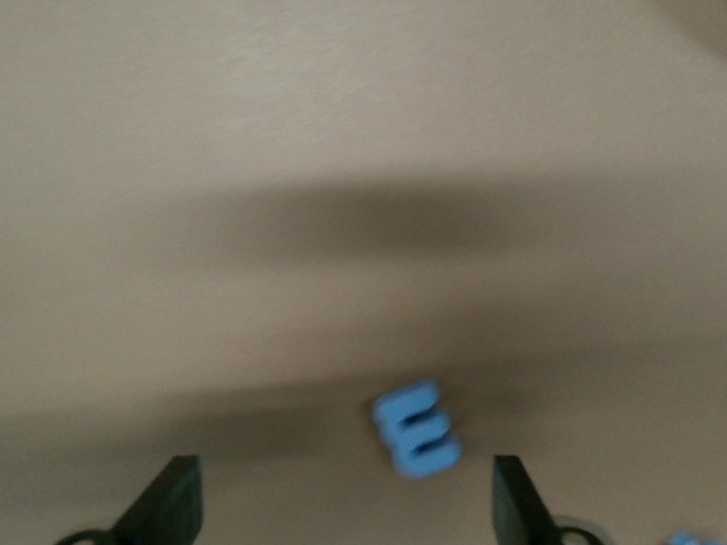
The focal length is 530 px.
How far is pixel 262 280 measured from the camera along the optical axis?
20.2 centimetres

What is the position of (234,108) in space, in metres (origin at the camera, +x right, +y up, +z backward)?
(-0.045, 0.058, -0.187)

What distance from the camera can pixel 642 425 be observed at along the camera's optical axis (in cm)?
22.0

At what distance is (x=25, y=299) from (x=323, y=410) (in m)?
0.121

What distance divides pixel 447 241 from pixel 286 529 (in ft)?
0.464

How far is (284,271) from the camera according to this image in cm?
20.2

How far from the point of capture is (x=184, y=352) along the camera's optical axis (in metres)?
0.209

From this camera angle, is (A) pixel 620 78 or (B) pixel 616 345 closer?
(A) pixel 620 78

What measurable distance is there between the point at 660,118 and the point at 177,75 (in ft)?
0.570

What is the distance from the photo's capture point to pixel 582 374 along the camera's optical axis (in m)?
0.214

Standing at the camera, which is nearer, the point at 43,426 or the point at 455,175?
the point at 455,175

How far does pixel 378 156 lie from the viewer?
7.55 inches

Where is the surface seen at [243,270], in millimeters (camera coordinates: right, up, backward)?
(-45, 1, -201)

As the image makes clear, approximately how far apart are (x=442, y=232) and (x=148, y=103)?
114 millimetres

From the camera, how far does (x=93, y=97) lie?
0.186m

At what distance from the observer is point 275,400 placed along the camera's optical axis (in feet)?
0.704

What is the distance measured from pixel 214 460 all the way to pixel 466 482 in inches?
4.18

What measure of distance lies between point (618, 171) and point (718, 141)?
3.9 centimetres

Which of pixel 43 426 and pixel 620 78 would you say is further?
pixel 43 426

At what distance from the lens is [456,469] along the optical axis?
0.224 meters

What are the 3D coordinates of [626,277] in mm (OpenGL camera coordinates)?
(103, -2, -204)
